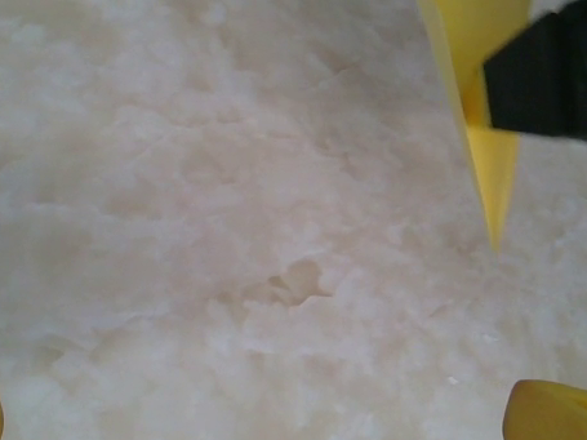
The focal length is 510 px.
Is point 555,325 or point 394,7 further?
point 394,7

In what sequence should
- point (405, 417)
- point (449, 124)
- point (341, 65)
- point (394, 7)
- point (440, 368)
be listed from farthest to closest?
point (394, 7) > point (449, 124) > point (341, 65) > point (440, 368) > point (405, 417)

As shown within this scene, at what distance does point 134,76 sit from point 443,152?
0.26m

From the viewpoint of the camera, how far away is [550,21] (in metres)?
0.24

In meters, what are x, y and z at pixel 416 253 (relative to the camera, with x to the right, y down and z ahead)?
(0.088, 0.024, 0.378)

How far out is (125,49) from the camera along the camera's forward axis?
1.034 ft

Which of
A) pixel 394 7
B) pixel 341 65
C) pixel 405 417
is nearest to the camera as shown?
pixel 405 417

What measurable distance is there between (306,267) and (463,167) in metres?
0.20

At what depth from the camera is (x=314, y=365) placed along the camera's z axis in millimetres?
299

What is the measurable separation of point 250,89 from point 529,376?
0.961 ft

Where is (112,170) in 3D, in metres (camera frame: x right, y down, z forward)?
(-0.102, -0.028, 0.279)

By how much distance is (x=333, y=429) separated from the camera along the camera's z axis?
0.29 metres

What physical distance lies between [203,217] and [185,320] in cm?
6.3

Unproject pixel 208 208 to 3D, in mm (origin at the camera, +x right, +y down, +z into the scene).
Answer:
(-51, -7, 302)

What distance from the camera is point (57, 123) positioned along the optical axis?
272mm

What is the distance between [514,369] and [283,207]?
0.694 feet

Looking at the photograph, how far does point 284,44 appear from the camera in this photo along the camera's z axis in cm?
39.3

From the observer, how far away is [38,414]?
0.21 m

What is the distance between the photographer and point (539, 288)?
1.438ft

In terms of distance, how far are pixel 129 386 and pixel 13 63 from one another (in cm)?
18.9

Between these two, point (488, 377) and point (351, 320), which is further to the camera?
point (488, 377)

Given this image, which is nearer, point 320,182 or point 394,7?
point 320,182

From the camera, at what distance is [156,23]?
1.103 ft
